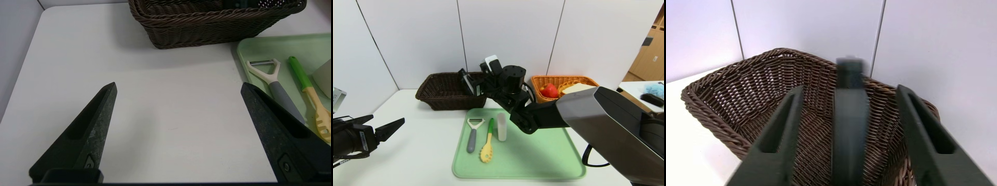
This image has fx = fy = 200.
Query: At what distance from the camera does the basket at column 734, row 96 appear? In centimetres, please. No need to be exact.
Result: Approx. 35 cm.
Query: How far into the scene is the spot at column 777, row 94, counting from the camera? In centimetres, please. No need to be exact.
Result: Approx. 42 cm.
Query: Figure out whether the spot at column 738, row 26 or the spot at column 991, row 131 is nearer the camera.
Result: The spot at column 991, row 131.
Query: Give me the depth of the spot at column 889, row 95. In centimetres, please. No need to be exact.
Result: Approx. 28 cm.
Query: Depth of the spot at column 966, row 14 from the viewer? In centimetres, please. No need to be exact.
Result: Approx. 20 cm.
Query: I'd like the distance from the camera to the spot at column 832, row 96. In centimetres, please. No need to be exact.
Result: Approx. 36 cm.
